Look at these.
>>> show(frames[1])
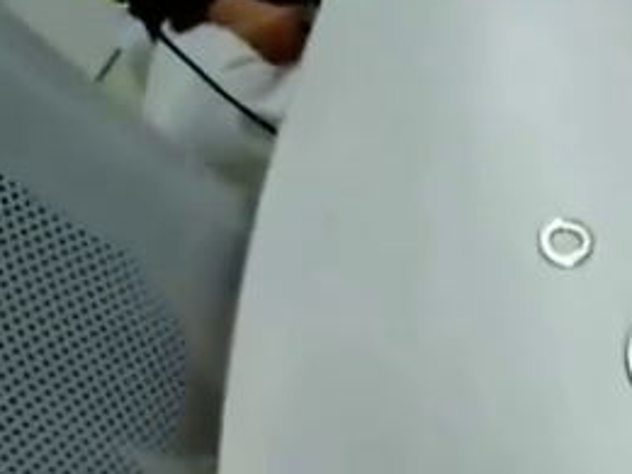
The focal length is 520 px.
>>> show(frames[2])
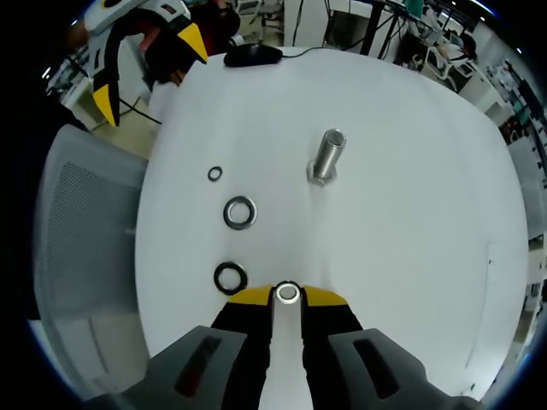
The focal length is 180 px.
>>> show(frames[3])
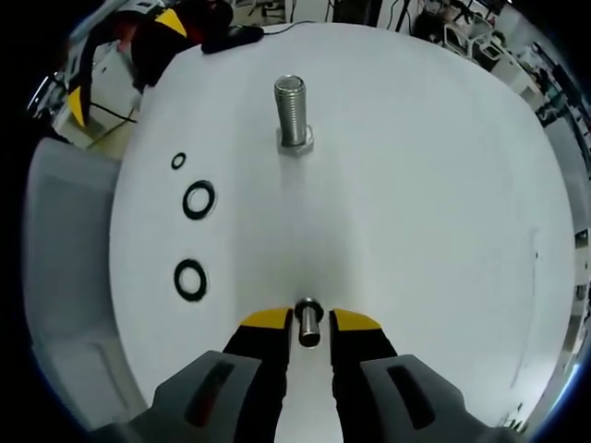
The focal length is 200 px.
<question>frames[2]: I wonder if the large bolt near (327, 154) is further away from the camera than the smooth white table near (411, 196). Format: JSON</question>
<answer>{"estimate": false}</answer>
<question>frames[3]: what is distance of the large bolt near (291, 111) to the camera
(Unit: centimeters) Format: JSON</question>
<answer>{"estimate_cm": 11.0}</answer>
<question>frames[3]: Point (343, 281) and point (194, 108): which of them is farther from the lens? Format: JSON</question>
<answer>{"estimate": "point (194, 108)"}</answer>
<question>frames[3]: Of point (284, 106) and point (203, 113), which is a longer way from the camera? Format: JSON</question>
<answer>{"estimate": "point (203, 113)"}</answer>
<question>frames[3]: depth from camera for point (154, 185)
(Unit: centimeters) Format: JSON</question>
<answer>{"estimate_cm": 15.7}</answer>
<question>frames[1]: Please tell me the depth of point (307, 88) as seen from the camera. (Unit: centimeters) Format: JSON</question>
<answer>{"estimate_cm": 25.2}</answer>
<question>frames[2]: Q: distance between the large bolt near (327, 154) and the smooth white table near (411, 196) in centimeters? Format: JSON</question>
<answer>{"estimate_cm": 13.6}</answer>
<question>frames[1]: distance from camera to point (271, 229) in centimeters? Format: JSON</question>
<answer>{"estimate_cm": 20.3}</answer>
